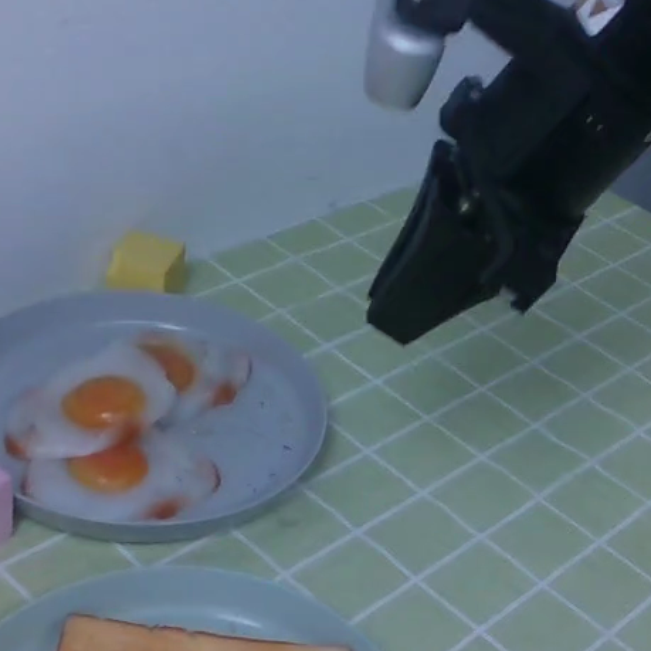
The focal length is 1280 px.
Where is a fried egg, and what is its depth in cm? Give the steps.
Pixel: (142, 480)
Opposite edges: (41, 504), (212, 463)
Apparent size = √((212 − 41)² + (504 − 463)²) = 176 px
Physical size ≈ 8.9 cm
Depth = focal length × physical size / apparent size = 1280 × 8.9 / 176 = 64.7 cm
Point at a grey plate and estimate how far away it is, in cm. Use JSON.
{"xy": [187, 597], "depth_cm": 56.3}
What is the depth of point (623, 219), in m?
0.987
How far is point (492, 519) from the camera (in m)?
0.666
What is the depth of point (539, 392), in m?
0.771
